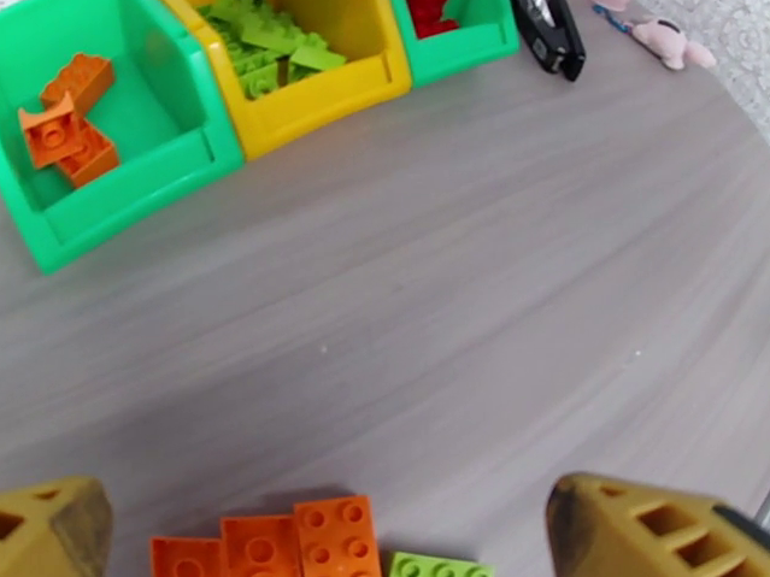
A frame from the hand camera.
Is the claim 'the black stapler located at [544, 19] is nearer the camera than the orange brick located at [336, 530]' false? Yes.
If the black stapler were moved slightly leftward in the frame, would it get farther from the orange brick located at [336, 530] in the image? No.
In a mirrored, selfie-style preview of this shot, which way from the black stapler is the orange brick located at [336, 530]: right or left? Right.
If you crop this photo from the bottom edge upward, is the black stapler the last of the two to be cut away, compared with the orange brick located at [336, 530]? Yes.
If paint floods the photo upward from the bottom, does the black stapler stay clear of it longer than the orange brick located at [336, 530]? Yes.
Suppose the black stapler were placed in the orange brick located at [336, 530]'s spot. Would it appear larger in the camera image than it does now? Yes.
